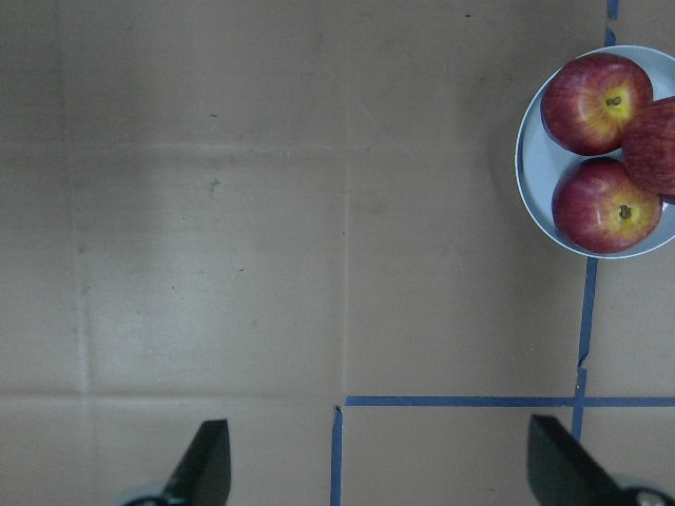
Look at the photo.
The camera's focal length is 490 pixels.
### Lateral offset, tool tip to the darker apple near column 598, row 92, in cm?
18 centimeters right.

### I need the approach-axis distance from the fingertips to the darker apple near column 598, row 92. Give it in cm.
~23 centimeters.

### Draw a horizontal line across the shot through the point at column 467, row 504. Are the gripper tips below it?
No.

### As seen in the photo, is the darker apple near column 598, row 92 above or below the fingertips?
Above.

